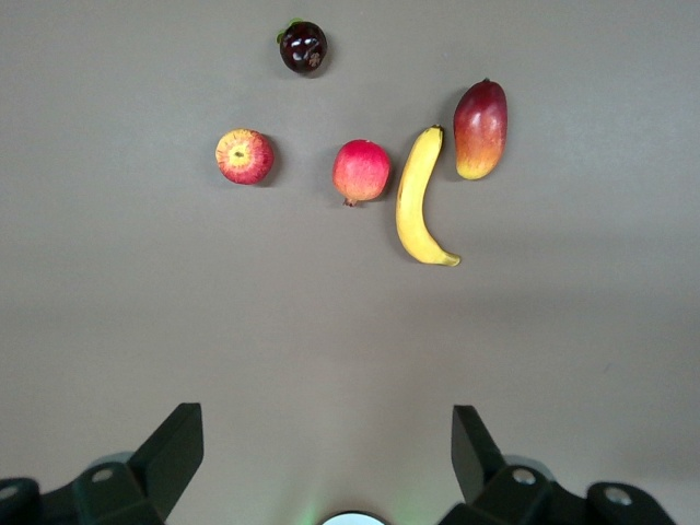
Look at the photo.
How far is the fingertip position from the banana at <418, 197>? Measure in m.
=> 0.443 m
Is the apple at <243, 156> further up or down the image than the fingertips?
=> up
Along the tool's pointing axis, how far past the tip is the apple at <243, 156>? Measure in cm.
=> 39.4 cm
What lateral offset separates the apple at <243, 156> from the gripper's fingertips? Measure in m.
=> left: 0.132 m
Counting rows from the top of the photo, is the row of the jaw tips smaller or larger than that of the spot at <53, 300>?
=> larger
